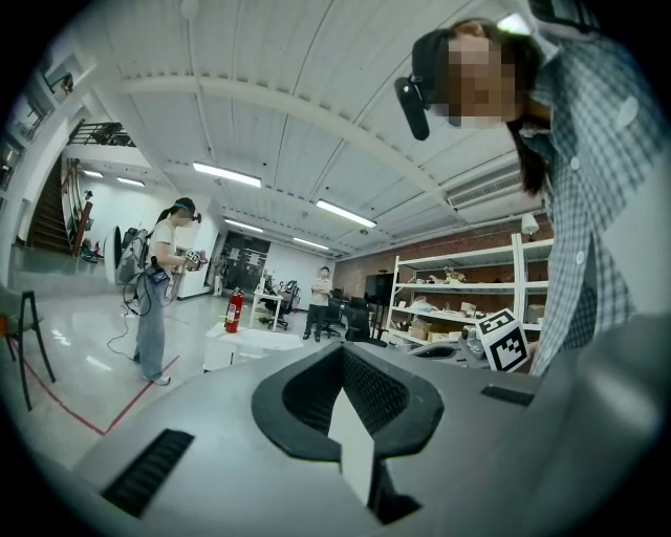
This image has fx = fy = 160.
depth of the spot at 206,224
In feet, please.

around 11.4 ft

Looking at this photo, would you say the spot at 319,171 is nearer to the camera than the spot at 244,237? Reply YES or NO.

YES

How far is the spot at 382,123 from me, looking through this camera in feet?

around 4.4 ft

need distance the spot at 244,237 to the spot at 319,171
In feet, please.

around 14.4 ft

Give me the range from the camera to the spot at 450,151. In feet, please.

around 4.6 ft

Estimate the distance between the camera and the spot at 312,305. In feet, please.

around 10.8 ft

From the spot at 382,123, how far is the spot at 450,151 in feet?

around 2.9 ft

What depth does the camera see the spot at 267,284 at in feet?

around 10.2 ft

